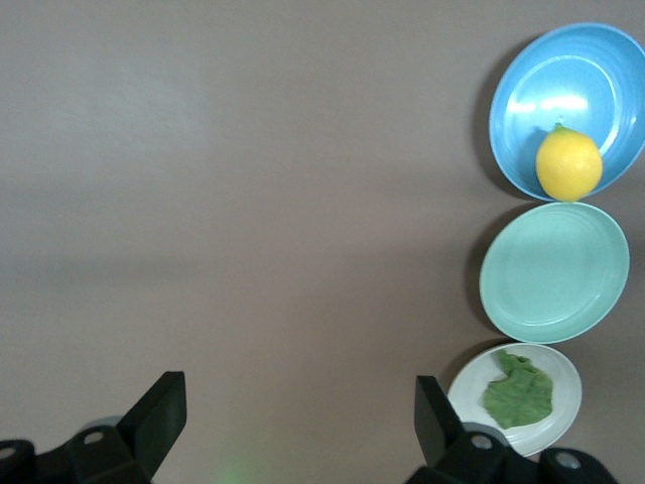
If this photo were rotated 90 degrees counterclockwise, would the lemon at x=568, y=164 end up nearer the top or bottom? top
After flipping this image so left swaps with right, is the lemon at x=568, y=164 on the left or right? left
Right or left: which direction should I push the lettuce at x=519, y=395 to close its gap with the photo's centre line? left
